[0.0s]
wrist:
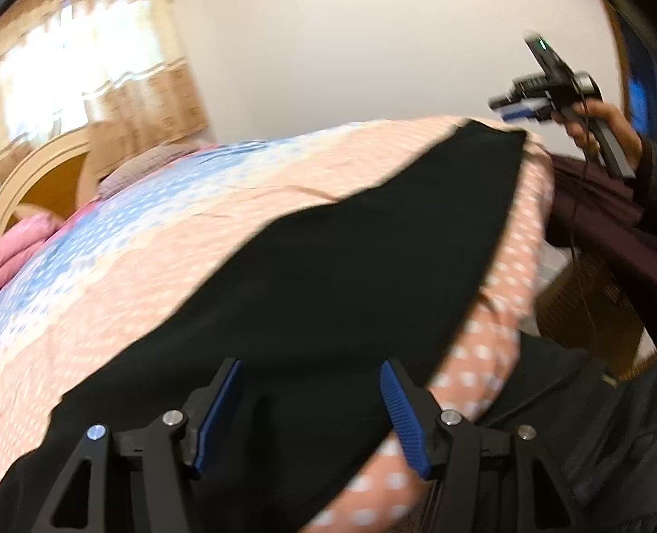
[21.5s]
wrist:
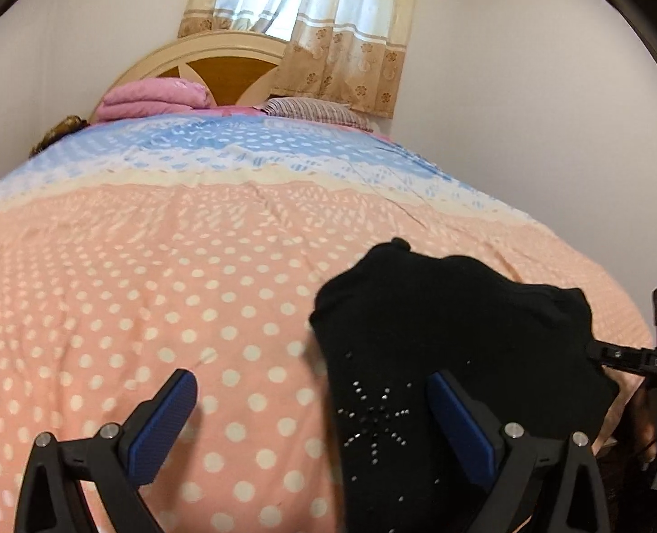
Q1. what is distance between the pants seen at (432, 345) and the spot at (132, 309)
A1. 20.2 cm

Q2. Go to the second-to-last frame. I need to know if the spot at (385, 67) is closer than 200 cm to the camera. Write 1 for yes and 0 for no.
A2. 1

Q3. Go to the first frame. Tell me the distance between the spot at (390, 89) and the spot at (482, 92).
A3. 49.1 cm

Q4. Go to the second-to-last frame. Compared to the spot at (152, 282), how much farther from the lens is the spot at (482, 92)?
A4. 68.7 cm

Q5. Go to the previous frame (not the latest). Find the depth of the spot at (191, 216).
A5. 42.7 cm

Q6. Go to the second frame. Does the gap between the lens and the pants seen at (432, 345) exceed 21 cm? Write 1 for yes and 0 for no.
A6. 0

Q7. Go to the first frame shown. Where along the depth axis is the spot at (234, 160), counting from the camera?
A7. 75.6 cm

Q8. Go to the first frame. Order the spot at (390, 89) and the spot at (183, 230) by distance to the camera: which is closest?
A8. The spot at (183, 230)

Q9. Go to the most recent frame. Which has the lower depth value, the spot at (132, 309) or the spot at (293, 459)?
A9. The spot at (293, 459)

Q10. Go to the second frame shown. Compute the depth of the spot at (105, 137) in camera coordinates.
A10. 60.6 cm

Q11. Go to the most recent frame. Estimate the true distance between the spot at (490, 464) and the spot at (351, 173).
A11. 55.0 cm

